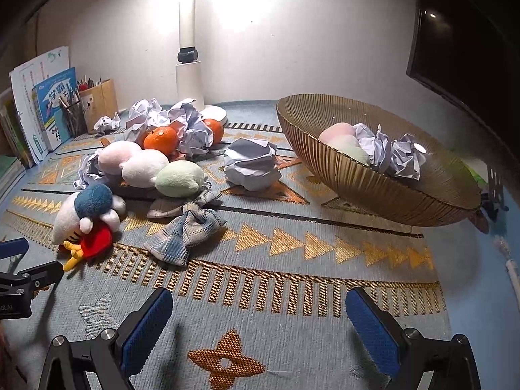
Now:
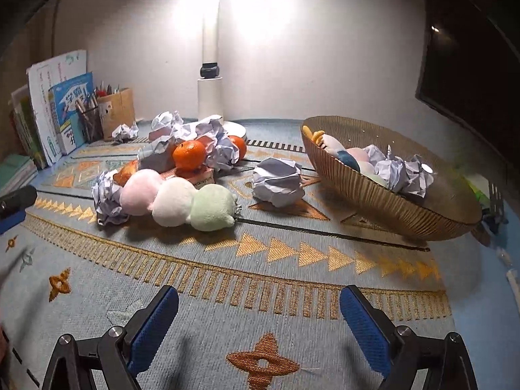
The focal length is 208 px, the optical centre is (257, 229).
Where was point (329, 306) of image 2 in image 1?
[302, 300]
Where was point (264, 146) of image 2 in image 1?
[245, 128]
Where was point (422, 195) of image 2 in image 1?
[416, 178]
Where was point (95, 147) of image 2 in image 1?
[78, 141]
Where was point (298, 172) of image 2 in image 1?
[272, 152]
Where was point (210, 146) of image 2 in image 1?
[181, 131]
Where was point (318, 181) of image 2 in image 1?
[299, 163]
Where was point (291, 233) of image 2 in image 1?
[264, 219]
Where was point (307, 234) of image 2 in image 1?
[282, 219]
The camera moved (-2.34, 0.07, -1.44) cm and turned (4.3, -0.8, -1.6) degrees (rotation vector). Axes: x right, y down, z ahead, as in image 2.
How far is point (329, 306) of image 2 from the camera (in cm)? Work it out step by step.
Match in image 1: (302, 300)
Lens distortion: too large to triangulate
Estimated depth ≈ 14.3 cm
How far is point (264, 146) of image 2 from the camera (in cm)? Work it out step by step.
Match in image 1: (245, 128)
Lens distortion: too large to triangulate
Estimated depth ≈ 34.0 cm
